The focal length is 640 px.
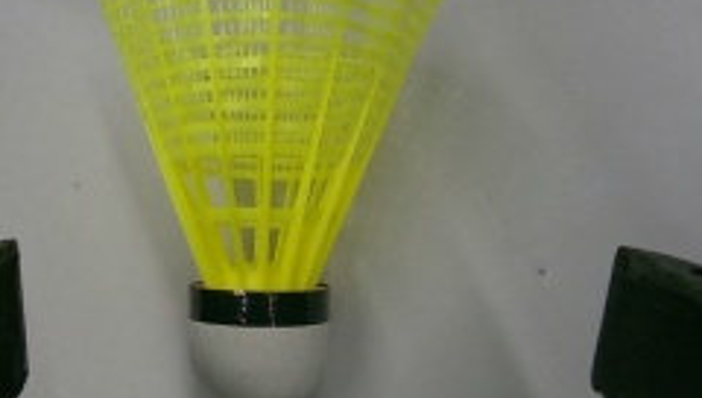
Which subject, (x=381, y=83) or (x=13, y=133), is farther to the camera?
(x=13, y=133)

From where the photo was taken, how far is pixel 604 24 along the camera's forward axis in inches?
6.13

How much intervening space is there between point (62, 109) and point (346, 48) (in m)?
0.08

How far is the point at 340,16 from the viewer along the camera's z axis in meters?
0.11

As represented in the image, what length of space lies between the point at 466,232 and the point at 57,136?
0.323ft

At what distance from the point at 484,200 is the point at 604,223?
0.078 feet

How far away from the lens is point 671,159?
144 millimetres

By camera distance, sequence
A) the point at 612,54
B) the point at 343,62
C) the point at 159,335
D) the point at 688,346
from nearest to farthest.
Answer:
1. the point at 688,346
2. the point at 343,62
3. the point at 159,335
4. the point at 612,54

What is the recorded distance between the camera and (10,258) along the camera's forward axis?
79mm

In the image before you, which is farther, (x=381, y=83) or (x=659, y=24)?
(x=659, y=24)

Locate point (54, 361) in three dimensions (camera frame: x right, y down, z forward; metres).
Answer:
(-0.064, 0.035, 0.128)

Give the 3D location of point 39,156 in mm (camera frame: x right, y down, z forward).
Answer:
(-76, -11, 145)

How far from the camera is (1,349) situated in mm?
74

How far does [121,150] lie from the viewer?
0.477ft

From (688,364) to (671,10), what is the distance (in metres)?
0.10

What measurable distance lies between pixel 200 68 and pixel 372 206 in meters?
0.05

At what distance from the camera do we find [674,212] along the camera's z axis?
0.14 m

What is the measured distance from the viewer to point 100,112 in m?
0.15

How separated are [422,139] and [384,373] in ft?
0.17

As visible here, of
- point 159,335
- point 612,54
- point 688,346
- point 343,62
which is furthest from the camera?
point 612,54

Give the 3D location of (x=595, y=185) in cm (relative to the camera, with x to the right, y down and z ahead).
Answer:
(5.0, -0.3, 14.2)

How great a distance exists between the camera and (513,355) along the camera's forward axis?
0.13m

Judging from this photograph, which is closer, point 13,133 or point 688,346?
point 688,346
